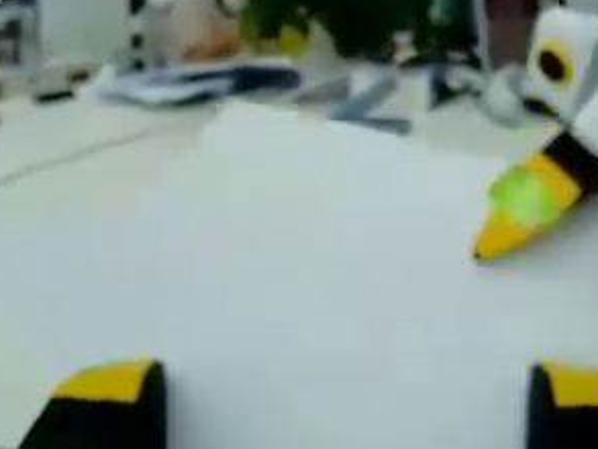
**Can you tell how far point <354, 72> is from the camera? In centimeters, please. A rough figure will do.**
51

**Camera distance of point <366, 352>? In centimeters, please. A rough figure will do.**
14

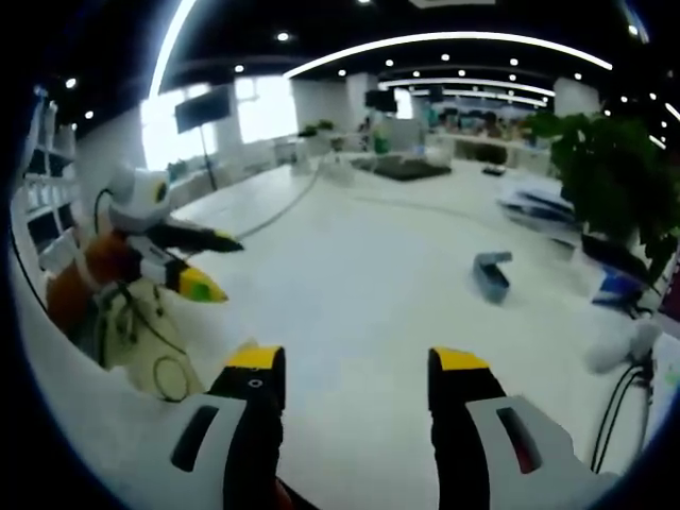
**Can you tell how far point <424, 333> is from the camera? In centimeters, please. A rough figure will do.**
20

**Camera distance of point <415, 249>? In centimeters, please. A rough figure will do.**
33

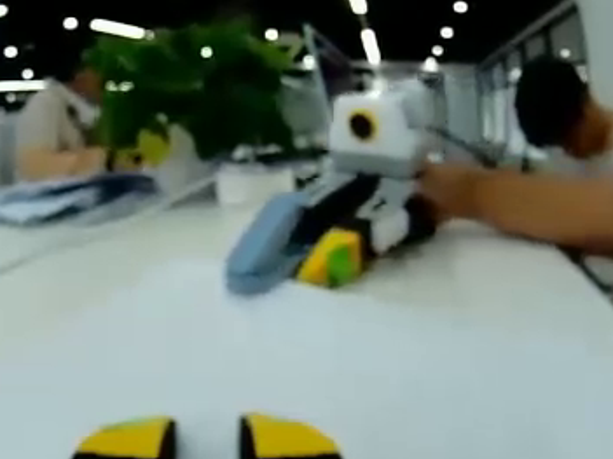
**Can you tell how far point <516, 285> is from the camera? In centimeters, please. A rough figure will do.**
25

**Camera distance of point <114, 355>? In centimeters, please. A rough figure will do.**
15

